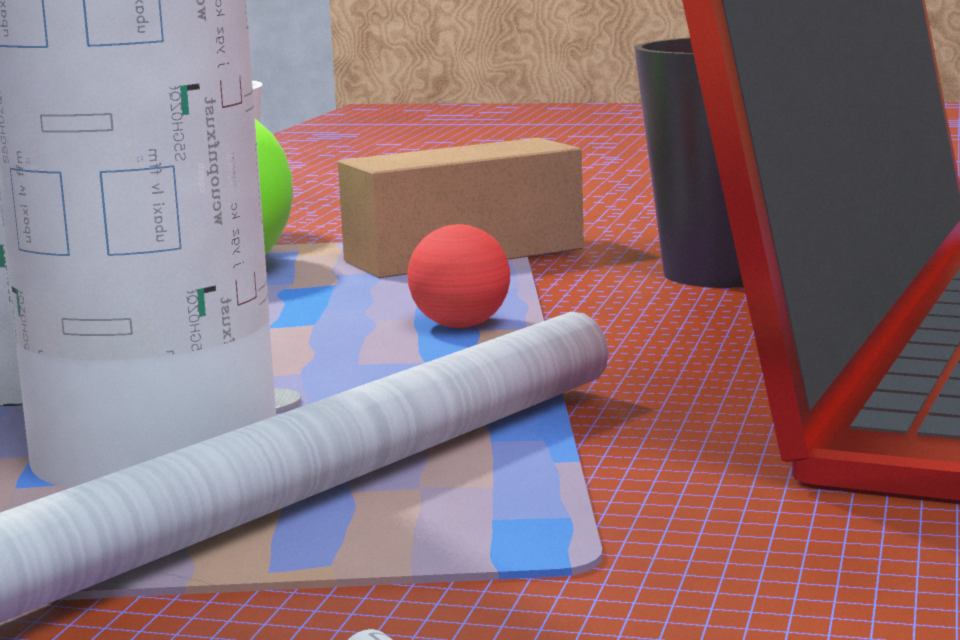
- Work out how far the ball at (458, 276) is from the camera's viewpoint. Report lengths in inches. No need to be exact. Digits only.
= 25
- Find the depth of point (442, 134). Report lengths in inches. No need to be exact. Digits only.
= 46
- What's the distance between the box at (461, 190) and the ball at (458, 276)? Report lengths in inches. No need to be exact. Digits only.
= 5
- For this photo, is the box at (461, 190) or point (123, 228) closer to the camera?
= point (123, 228)
